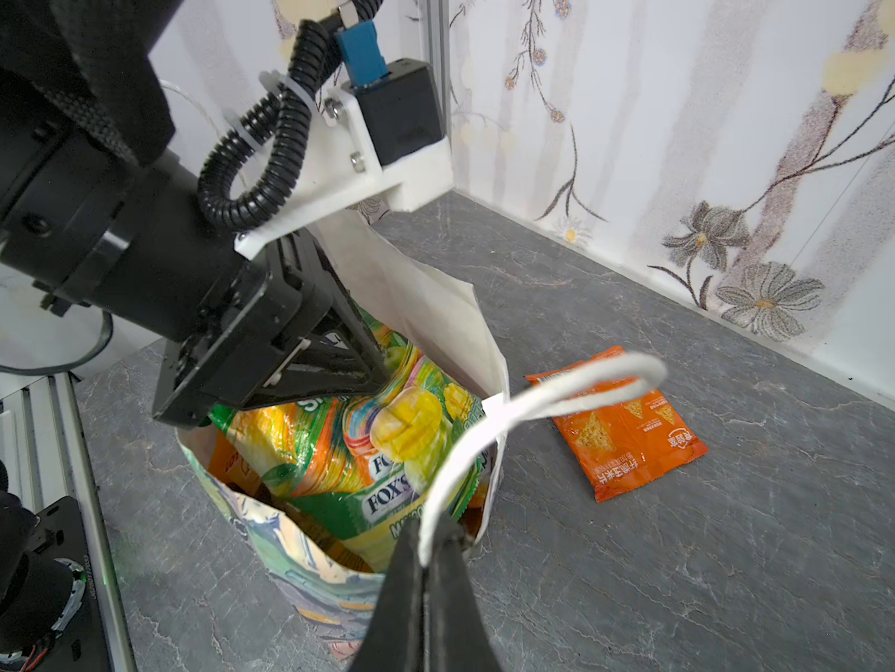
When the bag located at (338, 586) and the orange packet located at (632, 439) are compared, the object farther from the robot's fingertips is the orange packet.
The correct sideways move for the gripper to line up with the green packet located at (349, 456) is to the left.
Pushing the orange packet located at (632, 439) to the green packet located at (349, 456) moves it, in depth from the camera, closer
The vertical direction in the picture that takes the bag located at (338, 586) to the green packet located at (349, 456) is up.
